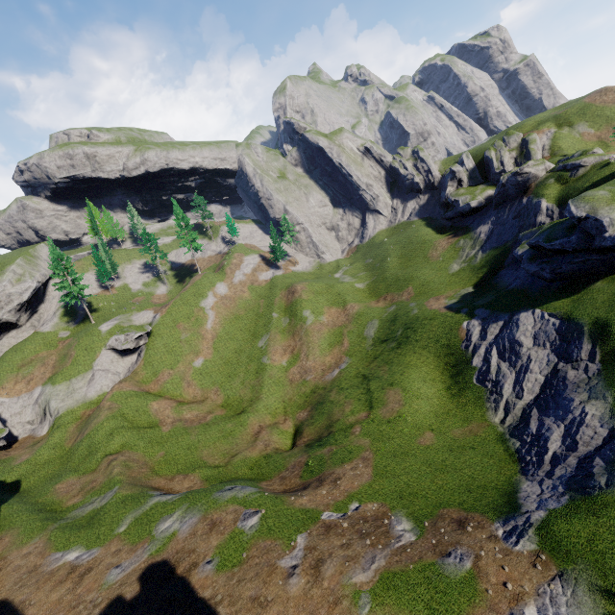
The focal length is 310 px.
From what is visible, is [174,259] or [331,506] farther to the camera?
[174,259]

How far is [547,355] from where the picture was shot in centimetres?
2753

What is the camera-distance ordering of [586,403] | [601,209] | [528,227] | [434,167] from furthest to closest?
[434,167] > [528,227] > [601,209] > [586,403]

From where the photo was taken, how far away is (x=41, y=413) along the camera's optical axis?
153ft

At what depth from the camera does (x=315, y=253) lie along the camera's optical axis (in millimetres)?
74938

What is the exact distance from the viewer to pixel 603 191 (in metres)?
27.7

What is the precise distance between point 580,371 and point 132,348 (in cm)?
5916

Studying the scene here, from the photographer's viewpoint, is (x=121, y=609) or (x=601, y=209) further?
(x=601, y=209)

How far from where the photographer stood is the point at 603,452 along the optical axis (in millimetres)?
18938

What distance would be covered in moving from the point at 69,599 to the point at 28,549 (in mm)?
8316

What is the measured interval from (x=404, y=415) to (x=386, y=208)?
183 ft

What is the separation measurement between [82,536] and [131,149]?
8228cm

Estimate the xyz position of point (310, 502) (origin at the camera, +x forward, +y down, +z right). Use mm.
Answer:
(23766, 15039, 260)

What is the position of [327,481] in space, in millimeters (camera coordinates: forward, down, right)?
(26344, 14942, 1688)

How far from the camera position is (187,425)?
41312mm

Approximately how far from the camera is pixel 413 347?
3994cm

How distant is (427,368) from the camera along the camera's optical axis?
3694 centimetres

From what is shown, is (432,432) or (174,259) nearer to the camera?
(432,432)

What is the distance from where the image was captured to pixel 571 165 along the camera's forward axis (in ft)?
136

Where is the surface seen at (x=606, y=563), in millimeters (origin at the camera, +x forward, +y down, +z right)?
(13734, 11438, 13370)

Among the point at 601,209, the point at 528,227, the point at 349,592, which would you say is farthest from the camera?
the point at 528,227

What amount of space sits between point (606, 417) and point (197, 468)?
36072 mm

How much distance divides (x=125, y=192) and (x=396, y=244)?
2712 inches
